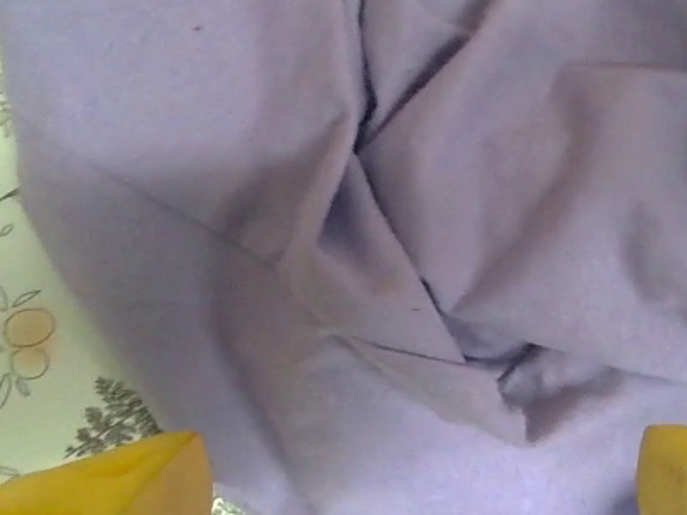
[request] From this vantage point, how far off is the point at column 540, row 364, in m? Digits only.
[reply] 0.174
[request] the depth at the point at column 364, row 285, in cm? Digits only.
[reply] 16.8
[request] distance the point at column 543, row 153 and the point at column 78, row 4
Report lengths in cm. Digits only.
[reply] 13.3
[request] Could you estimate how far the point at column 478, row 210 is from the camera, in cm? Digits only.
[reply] 17.8
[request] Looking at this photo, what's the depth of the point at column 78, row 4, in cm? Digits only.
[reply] 18.4
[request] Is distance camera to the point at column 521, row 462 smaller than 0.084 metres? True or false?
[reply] False.
